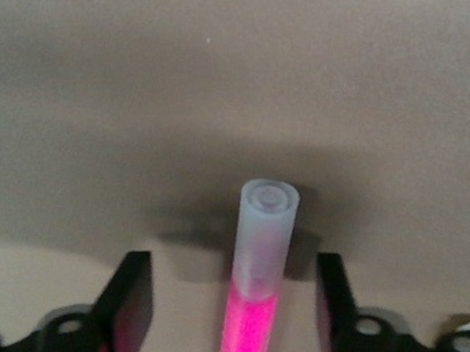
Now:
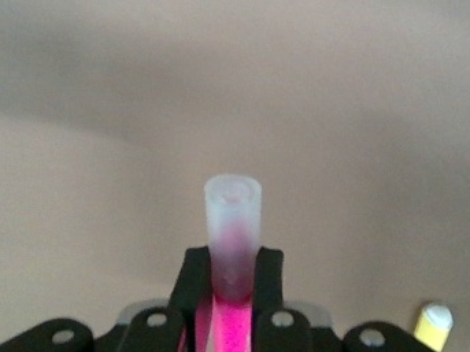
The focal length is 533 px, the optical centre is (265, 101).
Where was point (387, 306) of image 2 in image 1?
hidden
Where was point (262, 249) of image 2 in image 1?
on the gripper
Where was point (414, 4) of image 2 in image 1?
out of view
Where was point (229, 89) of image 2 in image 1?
out of view
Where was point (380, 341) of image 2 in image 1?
on the gripper
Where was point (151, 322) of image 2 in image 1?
on the gripper
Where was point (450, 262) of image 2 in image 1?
out of view
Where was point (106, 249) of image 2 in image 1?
out of view
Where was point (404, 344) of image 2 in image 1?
on the gripper
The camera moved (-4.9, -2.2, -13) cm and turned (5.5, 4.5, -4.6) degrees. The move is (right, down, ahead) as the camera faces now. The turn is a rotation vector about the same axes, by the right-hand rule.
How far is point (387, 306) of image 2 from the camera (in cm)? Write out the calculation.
In image 1: hidden, so can't triangulate
Estimated depth ≈ 30.0 cm
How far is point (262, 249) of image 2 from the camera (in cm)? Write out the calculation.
In image 1: it moves with the camera, so can't triangulate
Estimated depth ≈ 16.0 cm
